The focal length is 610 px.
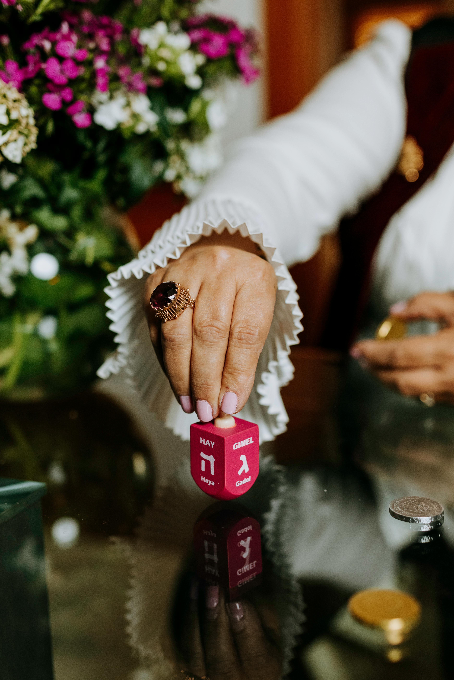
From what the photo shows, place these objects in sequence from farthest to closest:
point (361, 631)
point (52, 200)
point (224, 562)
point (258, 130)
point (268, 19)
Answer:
point (268, 19) > point (258, 130) > point (52, 200) > point (224, 562) > point (361, 631)

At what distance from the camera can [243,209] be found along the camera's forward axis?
20.5 inches

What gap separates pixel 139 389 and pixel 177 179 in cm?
27

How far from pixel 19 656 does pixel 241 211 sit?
1.16 ft

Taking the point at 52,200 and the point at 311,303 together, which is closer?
the point at 52,200

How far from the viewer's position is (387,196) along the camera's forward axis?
0.87 meters

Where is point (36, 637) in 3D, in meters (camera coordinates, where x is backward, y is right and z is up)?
(-0.31, -0.10, -0.15)

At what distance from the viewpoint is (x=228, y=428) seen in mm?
377

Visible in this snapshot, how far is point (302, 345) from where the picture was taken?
52.0 inches

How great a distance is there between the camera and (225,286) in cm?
38

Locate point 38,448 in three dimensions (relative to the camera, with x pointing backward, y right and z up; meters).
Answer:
(-0.53, -0.16, -0.09)

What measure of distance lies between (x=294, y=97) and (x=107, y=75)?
1.07 meters

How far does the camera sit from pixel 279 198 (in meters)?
0.66

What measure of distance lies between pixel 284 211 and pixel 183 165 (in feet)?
0.39

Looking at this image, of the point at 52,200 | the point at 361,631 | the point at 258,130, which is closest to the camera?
the point at 361,631

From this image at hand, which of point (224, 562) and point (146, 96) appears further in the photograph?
point (146, 96)

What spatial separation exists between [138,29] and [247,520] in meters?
0.42

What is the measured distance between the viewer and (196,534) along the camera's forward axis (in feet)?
1.28

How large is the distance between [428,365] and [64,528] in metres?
0.34

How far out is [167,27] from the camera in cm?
58

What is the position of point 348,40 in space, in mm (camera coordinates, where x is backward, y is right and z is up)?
(-3867, 768, 1894)

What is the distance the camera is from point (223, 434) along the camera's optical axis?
37 centimetres

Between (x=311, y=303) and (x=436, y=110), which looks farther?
(x=311, y=303)
